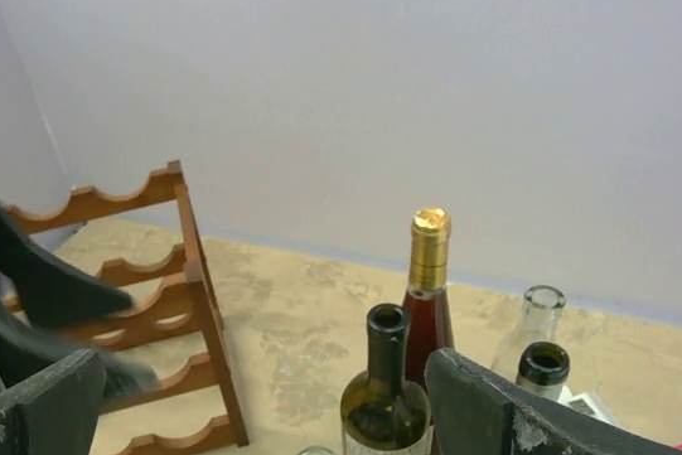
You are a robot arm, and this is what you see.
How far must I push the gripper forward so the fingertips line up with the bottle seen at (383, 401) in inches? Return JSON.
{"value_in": 5.0}

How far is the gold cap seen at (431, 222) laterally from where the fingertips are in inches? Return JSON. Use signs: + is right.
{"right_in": 4.8}

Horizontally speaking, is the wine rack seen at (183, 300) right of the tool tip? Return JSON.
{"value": false}

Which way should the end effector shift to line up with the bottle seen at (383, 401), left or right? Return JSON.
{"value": "right"}

